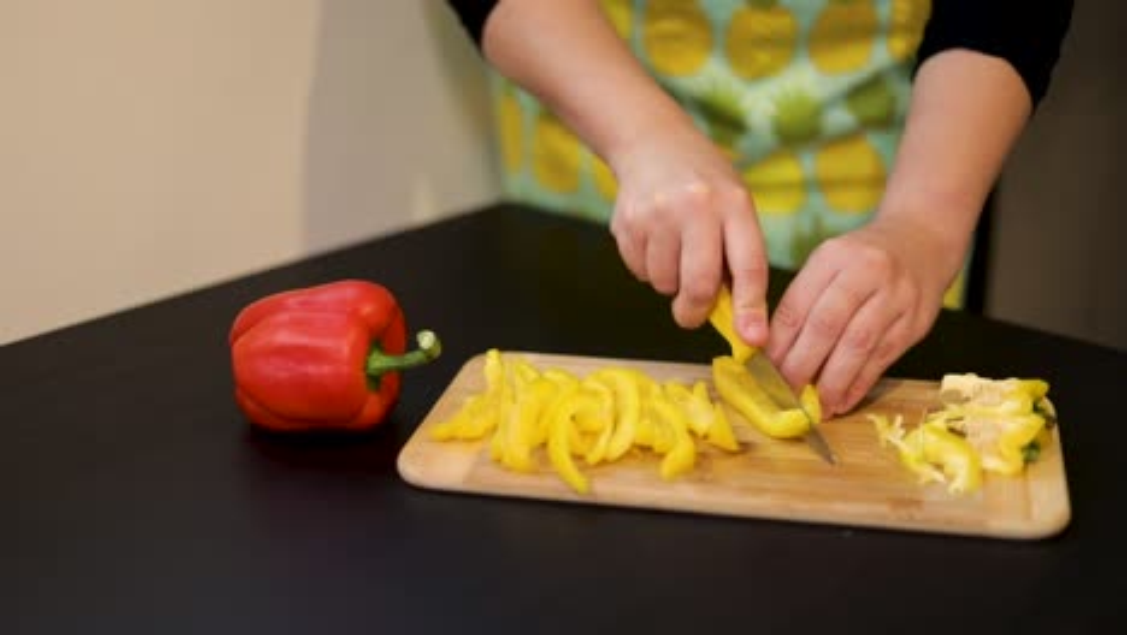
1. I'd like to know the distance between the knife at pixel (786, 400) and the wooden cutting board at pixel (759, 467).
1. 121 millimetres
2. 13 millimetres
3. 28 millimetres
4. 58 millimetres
4.
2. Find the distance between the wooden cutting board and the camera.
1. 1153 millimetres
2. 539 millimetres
1.
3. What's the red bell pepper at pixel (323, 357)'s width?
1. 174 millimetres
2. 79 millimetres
2.
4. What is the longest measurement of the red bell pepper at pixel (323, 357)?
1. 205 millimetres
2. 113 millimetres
2.
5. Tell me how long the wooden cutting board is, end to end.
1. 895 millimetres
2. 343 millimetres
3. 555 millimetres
2.
